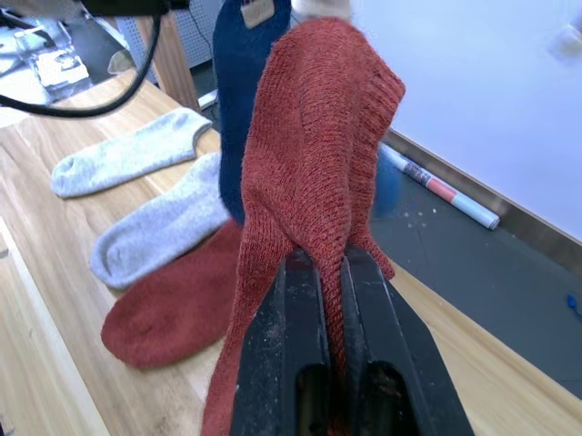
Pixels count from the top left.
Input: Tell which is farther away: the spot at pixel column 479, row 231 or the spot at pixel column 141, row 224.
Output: The spot at pixel column 479, row 231
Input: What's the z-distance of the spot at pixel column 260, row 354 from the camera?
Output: About 0.061 meters
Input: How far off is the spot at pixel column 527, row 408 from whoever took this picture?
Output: About 0.227 meters
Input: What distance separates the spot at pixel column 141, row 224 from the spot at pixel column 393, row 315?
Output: About 0.321 meters
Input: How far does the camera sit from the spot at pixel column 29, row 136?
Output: About 0.467 meters
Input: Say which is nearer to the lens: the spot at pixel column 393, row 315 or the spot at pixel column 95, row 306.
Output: The spot at pixel column 393, row 315
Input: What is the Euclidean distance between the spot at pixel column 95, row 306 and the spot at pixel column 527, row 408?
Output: About 0.332 meters
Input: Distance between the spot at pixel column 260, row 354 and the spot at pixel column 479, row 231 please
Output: About 1.193 meters
